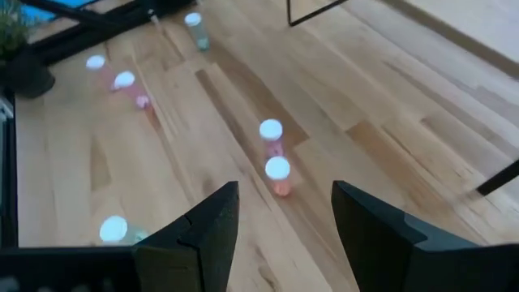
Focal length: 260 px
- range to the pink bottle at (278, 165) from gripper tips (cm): 17.4
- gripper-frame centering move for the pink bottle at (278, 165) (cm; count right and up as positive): 0.4, -6.4
